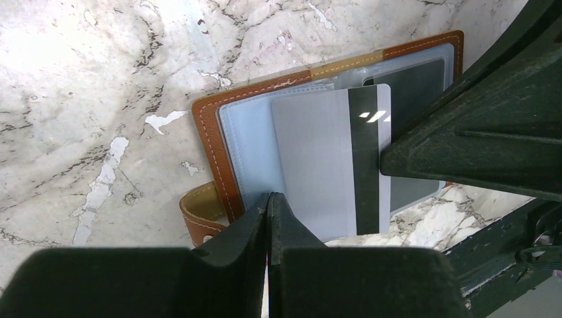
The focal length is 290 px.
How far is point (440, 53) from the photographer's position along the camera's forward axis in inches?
6.32

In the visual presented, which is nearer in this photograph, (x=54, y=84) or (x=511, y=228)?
(x=54, y=84)

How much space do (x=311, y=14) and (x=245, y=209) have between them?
100 mm

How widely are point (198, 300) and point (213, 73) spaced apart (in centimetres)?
10.7

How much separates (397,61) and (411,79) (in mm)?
14

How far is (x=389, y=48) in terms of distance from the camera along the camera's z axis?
152 mm

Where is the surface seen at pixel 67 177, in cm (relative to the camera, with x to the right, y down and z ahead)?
(-9.1, 0.6, 12.0)

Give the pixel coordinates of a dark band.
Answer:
(366, 165)

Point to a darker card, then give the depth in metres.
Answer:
(411, 86), 0.158 metres

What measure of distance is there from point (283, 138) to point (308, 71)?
3.5 centimetres

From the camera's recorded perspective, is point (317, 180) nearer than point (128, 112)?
No

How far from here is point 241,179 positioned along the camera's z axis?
0.464 ft

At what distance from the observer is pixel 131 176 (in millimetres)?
129

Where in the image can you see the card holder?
(211, 132)

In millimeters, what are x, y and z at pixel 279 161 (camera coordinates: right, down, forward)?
(-2, 0, 146)

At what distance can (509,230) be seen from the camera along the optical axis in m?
0.27

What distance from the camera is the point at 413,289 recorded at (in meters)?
0.03

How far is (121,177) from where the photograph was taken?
128mm

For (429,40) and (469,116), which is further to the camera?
(429,40)

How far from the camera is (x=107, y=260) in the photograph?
0.107 ft
